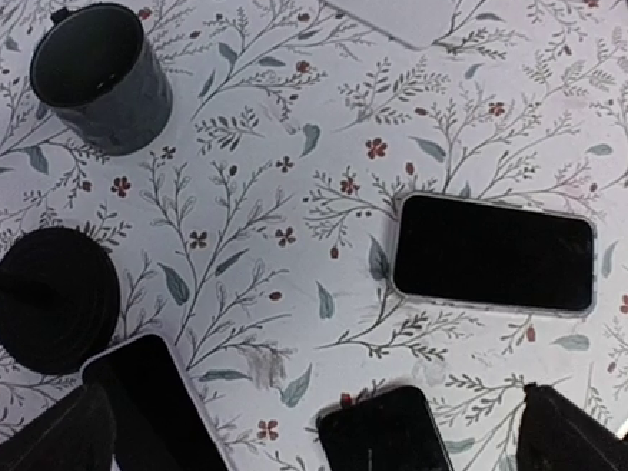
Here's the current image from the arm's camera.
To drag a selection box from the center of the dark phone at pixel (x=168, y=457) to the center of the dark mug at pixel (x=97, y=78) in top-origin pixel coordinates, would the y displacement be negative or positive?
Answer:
negative
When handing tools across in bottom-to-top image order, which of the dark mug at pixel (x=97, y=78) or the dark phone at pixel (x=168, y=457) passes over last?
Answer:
the dark mug
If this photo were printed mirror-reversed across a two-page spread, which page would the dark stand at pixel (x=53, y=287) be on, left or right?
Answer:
right
